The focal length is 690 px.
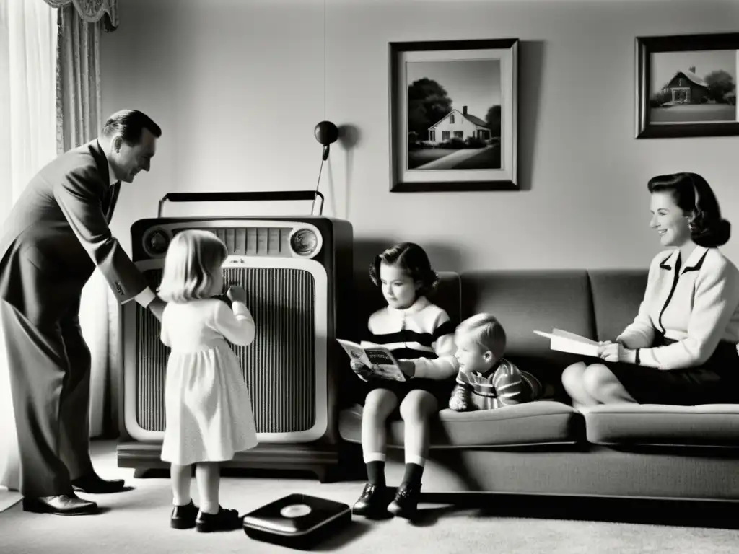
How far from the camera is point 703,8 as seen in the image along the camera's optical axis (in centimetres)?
249

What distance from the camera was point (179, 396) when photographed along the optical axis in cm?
173

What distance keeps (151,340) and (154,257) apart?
27 centimetres

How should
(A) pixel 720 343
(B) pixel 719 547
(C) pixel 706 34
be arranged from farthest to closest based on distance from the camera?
(C) pixel 706 34 → (A) pixel 720 343 → (B) pixel 719 547

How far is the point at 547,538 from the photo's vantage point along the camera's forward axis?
5.63ft

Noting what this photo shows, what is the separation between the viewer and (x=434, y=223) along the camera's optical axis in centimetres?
262

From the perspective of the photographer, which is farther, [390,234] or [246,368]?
[390,234]

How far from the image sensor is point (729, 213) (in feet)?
8.23

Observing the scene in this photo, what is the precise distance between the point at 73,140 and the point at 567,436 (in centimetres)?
194

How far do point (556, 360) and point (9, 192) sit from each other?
1.81 m

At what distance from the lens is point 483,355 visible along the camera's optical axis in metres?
2.00

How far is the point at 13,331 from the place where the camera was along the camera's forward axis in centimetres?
189

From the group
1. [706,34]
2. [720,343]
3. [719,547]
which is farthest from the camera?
[706,34]

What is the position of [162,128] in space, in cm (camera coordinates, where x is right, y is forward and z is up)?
(-81, 271, 58)

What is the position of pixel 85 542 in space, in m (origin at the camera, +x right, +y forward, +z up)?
(-0.70, 1.71, -0.66)

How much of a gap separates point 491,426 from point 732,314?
0.77 metres

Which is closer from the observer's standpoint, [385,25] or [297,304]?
[297,304]

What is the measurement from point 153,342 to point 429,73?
1.39m

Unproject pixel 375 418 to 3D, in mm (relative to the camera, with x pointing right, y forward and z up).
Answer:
(17, 1919, -395)

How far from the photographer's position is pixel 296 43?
265 centimetres

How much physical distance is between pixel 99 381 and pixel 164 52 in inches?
51.2

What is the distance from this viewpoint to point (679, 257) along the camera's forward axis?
2121 mm

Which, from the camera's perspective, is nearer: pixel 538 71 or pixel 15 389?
pixel 15 389
